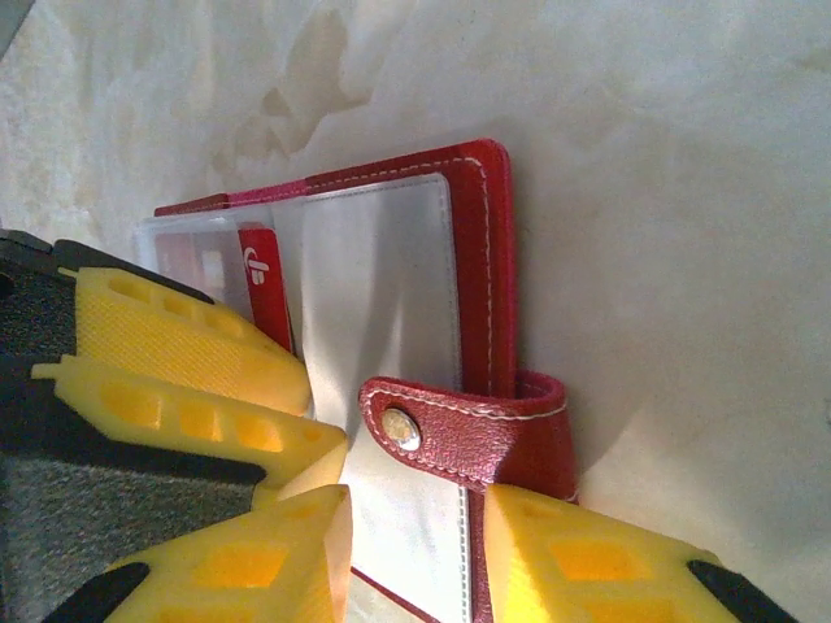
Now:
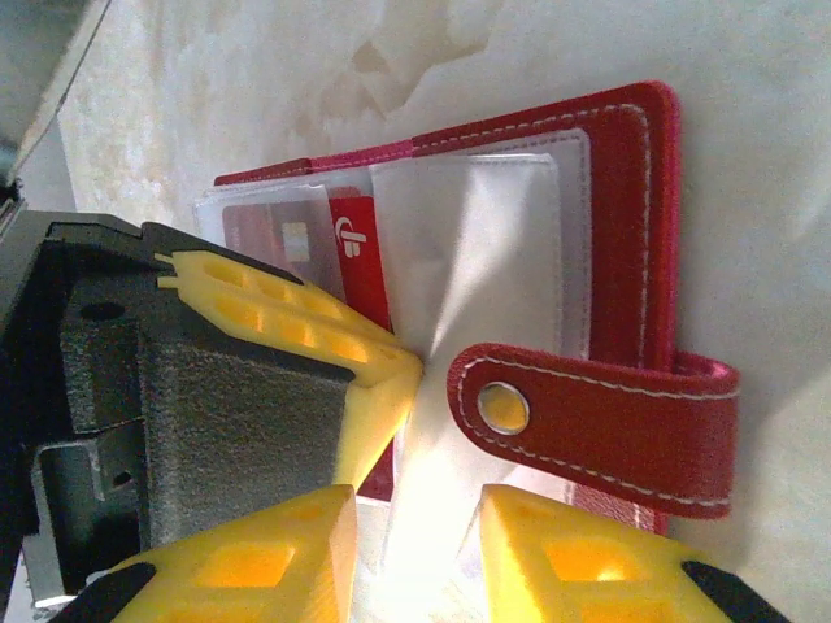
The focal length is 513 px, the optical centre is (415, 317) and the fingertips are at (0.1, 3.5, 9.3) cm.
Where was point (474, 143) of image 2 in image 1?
[356, 185]
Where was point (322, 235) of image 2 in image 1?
[234, 263]
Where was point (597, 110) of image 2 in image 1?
[448, 161]
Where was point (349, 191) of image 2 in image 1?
[255, 224]
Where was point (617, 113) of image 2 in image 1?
[463, 164]
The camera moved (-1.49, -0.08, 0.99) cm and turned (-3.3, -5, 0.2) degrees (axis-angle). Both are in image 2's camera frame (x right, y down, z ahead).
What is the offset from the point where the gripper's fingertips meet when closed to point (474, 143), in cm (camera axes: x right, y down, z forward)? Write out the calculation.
In image 1: (356, 185)
Lens distortion: small
With the camera's turn undone = (356, 185) rotated by (3.3, 5, -0.2) degrees = (400, 154)
Shift in x = 400 - 474 = -74 px
Pixels from centre = 400 - 415 = -15 px
Depth = (focal length · move right - pixels from centre · move ahead) / shift = (513 · (-1.49) - (-15) · 0.99) / (-74) = (-764.37 - (-14.85)) / (-74) = -749.52 / (-74) = 10.1 cm
Right of the camera = (x - centre x) · depth / focal length = (474 - 415) · 10.1 / 513 = 1.2 cm
Down from the camera = (y - centre y) · depth / focal length = (143 - 317) · 10.1 / 513 = -3.4 cm
From the fingertips = (right, down, depth) - fingertips = (1.2, -3.4, 10.1) - (0.1, 3.5, 9.3) = (1.1, -6.9, 0.8) cm
Is that point where the fingertips would close? no
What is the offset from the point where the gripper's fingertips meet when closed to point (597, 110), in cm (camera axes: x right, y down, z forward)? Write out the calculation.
In image 1: (448, 161)
Lens distortion: small
With the camera's turn undone = (448, 161) rotated by (3.3, 5, -0.2) degrees = (494, 126)
Shift in x = 494 - 597 = -103 px
Pixels from centre = 494 - 415 = 79 px
Depth = (focal length · move right - pixels from centre · move ahead) / shift = (513 · (-1.49) - 79 · 0.99) / (-103) = (-764.37 - 78.21) / (-103) = -842.58 / (-103) = 8.2 cm
Right of the camera = (x - centre x) · depth / focal length = (597 - 415) · 8.2 / 513 = 2.9 cm
Down from the camera = (y - centre y) · depth / focal length = (110 - 317) · 8.2 / 513 = -3.3 cm
From the fingertips = (right, down, depth) - fingertips = (2.9, -3.3, 8.2) - (0.1, 3.5, 9.3) = (2.8, -6.8, -1.1) cm
Is that point where the fingertips would close? no
